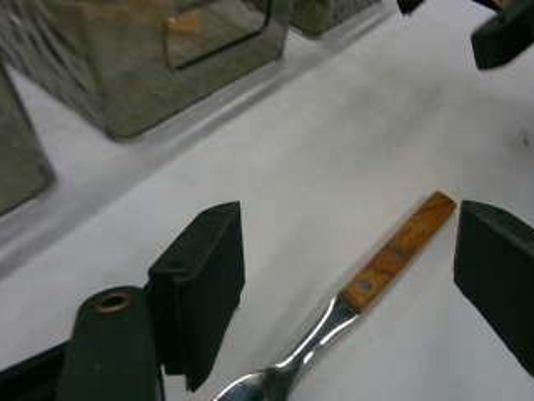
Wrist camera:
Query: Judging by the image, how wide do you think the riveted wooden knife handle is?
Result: Roughly 1.4 centimetres.
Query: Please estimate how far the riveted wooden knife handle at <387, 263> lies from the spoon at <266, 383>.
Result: I get 7.5 centimetres.
